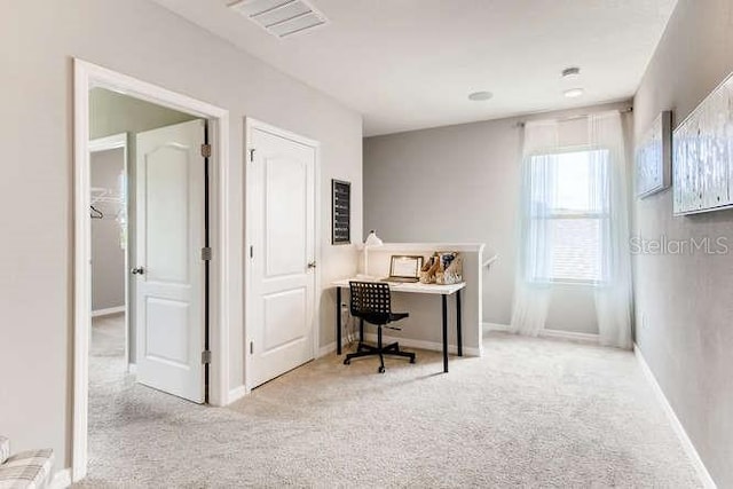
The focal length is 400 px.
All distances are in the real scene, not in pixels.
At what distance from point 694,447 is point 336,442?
6.42 ft

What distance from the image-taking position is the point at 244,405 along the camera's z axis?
9.48ft

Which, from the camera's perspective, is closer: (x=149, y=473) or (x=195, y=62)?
(x=149, y=473)

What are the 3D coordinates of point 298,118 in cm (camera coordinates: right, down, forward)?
(-63, -117, 370)

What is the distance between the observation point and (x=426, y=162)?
559 cm

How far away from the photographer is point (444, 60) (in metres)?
3.33

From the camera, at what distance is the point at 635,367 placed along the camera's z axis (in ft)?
12.1

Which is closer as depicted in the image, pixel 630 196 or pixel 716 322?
pixel 716 322

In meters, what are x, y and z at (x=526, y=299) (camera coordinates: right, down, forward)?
(1.94, 0.67, 4.86)

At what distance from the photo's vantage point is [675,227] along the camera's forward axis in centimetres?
257

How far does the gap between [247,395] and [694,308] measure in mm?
2958

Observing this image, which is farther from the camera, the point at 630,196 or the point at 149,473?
the point at 630,196

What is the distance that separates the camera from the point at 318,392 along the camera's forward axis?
10.2ft

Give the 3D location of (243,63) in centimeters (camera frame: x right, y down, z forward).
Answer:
(-95, -140, 308)

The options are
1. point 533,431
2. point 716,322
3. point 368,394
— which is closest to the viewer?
point 716,322

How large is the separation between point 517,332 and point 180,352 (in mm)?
3768

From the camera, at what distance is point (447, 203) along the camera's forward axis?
546cm

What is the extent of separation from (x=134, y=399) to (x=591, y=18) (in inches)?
167

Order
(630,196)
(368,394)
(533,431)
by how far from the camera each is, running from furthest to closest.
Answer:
(630,196)
(368,394)
(533,431)

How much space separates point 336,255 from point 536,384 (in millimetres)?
2258

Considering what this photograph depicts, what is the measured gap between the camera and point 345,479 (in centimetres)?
201

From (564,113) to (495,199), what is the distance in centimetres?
125

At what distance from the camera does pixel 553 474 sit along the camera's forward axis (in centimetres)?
204
